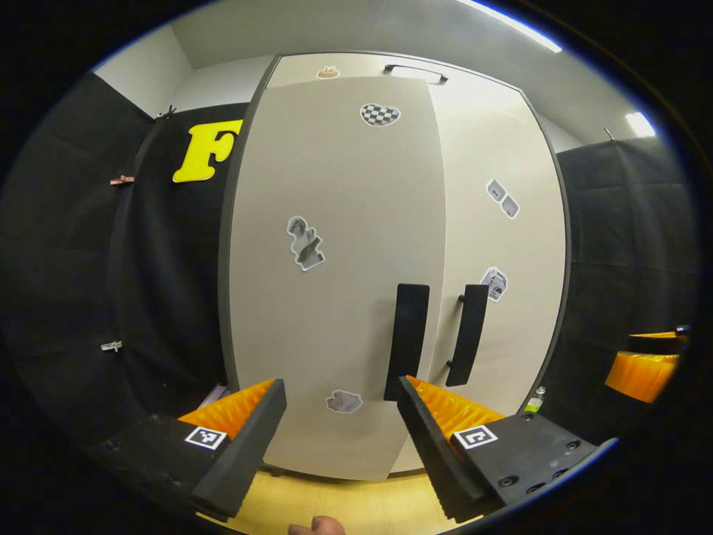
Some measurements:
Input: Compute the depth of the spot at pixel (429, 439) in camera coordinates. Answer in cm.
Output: Estimated at 7.2 centimeters.
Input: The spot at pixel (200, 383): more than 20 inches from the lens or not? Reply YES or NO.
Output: YES.
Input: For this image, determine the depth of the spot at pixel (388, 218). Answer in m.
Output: Maybe 0.244 meters.
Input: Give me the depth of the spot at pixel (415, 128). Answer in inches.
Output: Somewhere near 9.4 inches.
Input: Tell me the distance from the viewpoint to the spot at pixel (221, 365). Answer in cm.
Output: Close to 67.7 centimeters.
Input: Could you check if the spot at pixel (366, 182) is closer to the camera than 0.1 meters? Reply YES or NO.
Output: NO.
